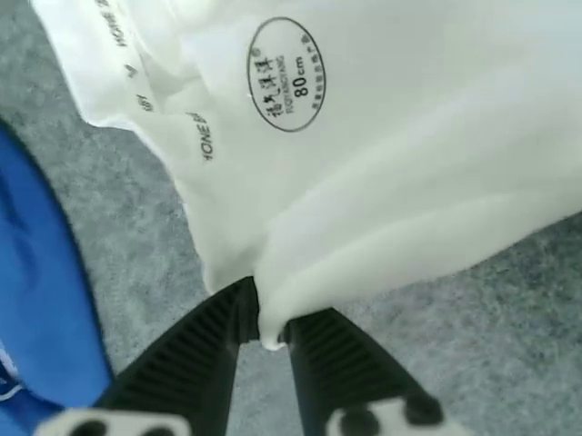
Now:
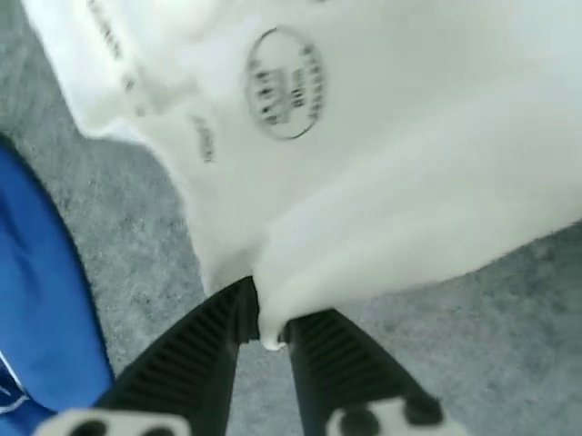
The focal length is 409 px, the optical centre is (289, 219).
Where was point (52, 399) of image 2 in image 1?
[49, 388]
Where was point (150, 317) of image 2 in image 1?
[149, 307]
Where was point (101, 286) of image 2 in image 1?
[99, 274]
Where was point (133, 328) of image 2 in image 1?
[132, 318]
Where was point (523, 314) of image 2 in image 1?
[525, 304]
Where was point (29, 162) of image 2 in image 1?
[30, 148]
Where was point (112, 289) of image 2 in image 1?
[110, 277]
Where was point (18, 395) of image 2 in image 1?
[13, 384]
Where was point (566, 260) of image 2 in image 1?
[569, 248]
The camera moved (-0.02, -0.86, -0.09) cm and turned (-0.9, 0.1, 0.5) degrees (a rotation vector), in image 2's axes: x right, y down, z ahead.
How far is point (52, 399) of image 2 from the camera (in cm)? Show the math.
Match in image 1: (49, 388)
Lens distortion: small
With the camera's turn undone = (49, 388) rotated by (0.9, -0.1, -0.5) degrees = (51, 383)
Disparity in y = 383 - 399 = -16 px
Pixels from centre = 383 - 219 = 164 px
Depth = (focal length * move down - pixels from centre * move ahead) / disparity = (409 * (-0.86) - 164 * (-0.09)) / (-16) = (-351.74 - (-14.76)) / (-16) = -336.98 / (-16) = 21.1 cm
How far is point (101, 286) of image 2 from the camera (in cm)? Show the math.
Match in image 1: (99, 274)
Lens distortion: small
With the camera's turn undone = (99, 274) rotated by (0.9, -0.1, -0.5) degrees = (99, 269)
Disparity in y = 269 - 286 = -17 px
Pixels from centre = 269 - 219 = 50 px
Depth = (focal length * move down - pixels from centre * move ahead) / disparity = (409 * (-0.86) - 50 * (-0.09)) / (-17) = (-351.74 - (-4.5)) / (-17) = -347.24 / (-17) = 20.4 cm
